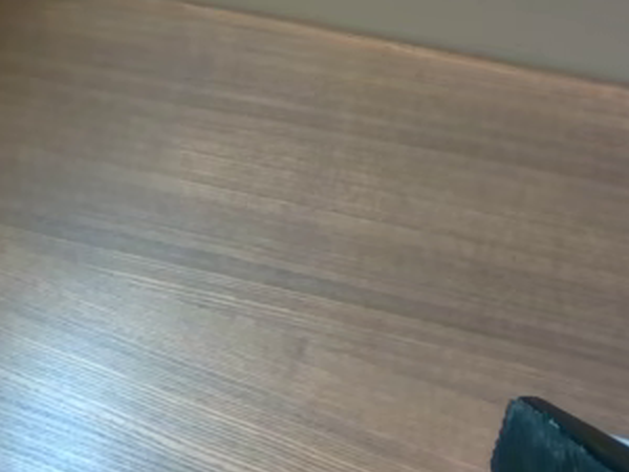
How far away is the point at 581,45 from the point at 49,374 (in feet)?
1.504

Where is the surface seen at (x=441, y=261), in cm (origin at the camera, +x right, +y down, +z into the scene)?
(8.3, 1.6, 49.1)

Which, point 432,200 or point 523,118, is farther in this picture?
point 523,118

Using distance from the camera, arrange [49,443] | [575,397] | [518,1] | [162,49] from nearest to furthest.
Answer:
[49,443]
[575,397]
[518,1]
[162,49]

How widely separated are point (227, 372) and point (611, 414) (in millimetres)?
228

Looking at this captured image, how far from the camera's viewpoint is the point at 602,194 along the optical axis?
0.523 m

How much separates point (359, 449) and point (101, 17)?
0.431 metres

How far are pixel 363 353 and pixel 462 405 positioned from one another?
0.211 ft

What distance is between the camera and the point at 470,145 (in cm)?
53.9

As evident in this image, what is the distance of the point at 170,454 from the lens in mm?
415

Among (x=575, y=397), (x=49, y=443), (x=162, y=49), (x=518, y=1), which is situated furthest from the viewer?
(x=162, y=49)

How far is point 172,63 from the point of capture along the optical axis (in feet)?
1.876

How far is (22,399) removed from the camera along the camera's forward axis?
1.391ft

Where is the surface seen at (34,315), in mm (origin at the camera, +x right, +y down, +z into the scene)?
(-194, 56, 452)

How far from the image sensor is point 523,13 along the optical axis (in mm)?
540

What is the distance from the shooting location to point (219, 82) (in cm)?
56.2

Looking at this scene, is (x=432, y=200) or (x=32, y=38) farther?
(x=32, y=38)

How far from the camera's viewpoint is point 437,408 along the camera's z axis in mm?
441

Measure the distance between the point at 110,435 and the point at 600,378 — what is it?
0.301m

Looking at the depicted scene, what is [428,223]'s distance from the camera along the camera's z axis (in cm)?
50.4

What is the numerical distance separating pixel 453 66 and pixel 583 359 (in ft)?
0.816

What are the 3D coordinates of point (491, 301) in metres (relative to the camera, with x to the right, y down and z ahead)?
(0.112, 0.041, 0.478)

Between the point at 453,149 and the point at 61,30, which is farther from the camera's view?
the point at 61,30
